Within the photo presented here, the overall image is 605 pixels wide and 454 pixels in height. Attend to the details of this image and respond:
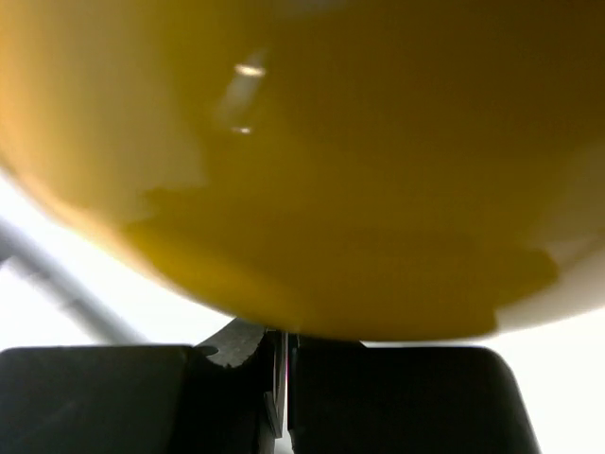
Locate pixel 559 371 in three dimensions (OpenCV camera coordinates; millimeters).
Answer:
(131, 73, 190)

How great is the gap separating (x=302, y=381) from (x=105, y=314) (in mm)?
289

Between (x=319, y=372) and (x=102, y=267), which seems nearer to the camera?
(x=319, y=372)

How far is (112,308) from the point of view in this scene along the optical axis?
0.899ft

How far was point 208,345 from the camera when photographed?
0.257 feet

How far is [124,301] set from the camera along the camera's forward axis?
272mm

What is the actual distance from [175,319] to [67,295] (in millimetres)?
101

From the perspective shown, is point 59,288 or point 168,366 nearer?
point 168,366

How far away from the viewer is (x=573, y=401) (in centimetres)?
18.7

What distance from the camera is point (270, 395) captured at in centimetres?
4.8

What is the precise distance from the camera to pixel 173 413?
3.0cm

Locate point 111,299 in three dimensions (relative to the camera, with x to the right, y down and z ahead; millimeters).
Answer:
(-144, 52, 276)

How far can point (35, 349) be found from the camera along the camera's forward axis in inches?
1.32

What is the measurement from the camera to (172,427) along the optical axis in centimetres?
3.0
